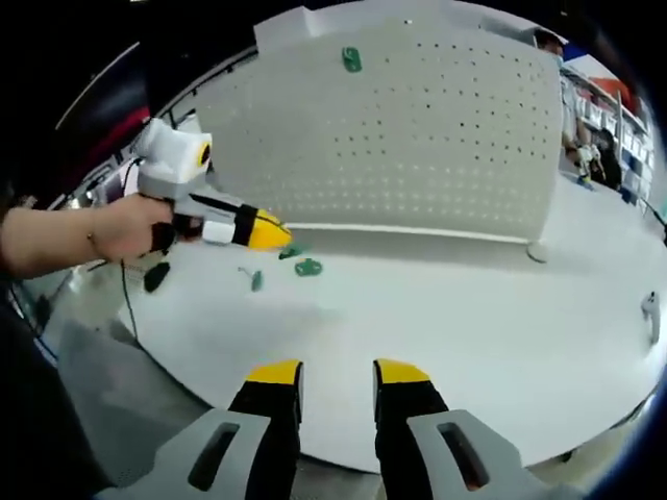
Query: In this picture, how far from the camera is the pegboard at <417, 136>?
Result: The camera is 28.8 cm from the pegboard at <417, 136>.
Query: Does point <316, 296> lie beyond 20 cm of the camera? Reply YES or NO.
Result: YES
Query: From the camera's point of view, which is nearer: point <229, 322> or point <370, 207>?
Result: Going with point <229, 322>.
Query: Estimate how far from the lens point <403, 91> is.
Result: It's about 24.5 cm away.
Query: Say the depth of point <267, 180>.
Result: Point <267, 180> sits about 42.9 cm away.
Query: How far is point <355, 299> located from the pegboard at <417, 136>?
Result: Looks like 26.3 cm.
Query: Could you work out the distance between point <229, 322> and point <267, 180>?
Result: 29.3 cm or so.
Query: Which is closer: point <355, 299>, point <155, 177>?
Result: Point <155, 177>, it seems.
